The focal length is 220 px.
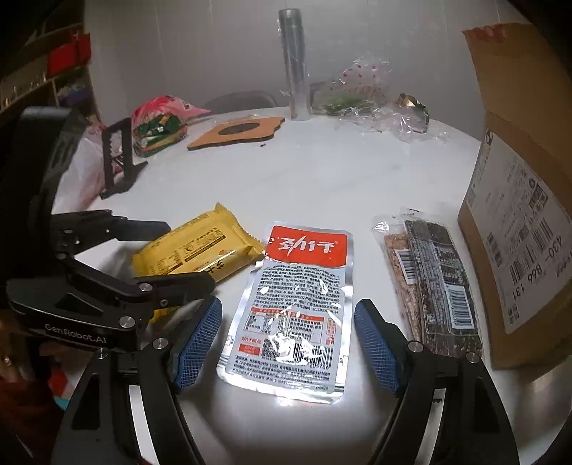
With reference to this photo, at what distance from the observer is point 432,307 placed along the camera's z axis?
9.8 cm

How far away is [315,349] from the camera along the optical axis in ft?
0.362

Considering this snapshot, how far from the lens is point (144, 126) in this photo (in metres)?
0.401

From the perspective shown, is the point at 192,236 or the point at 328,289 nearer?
the point at 328,289

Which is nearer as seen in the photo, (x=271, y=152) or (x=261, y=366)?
(x=261, y=366)

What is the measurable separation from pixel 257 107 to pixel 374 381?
1.008 meters

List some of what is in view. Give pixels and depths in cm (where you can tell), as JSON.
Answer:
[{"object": "red header", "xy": [307, 246], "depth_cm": 16.1}, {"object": "cardboard box", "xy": [525, 214]}]

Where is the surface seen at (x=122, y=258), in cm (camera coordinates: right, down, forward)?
(-16.8, 1.5, 18.1)

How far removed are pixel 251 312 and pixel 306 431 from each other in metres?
0.078

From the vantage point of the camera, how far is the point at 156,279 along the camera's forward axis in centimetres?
10.4

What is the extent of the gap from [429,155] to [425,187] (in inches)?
5.13

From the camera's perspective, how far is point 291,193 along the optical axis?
0.225 metres

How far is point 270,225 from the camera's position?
190 mm

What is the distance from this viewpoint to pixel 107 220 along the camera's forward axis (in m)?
0.139

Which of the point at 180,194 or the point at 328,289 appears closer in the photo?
the point at 328,289

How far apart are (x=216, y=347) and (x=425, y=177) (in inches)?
11.57

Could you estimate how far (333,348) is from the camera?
4.30 inches

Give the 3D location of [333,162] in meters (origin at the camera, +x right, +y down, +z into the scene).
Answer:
(0.063, -0.108, 0.274)
